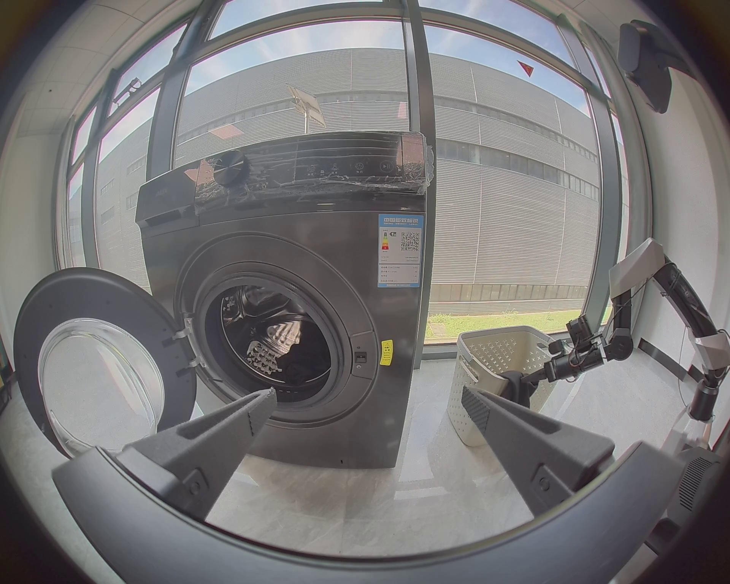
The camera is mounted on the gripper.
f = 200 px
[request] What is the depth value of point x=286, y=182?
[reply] 9.8 in.
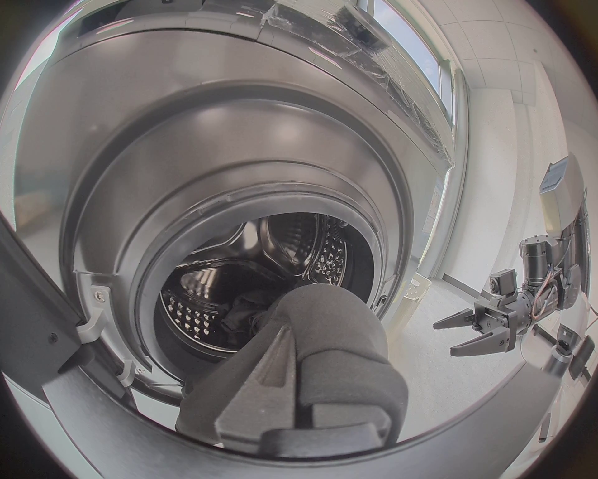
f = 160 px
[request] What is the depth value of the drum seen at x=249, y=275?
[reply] 17.7 in.
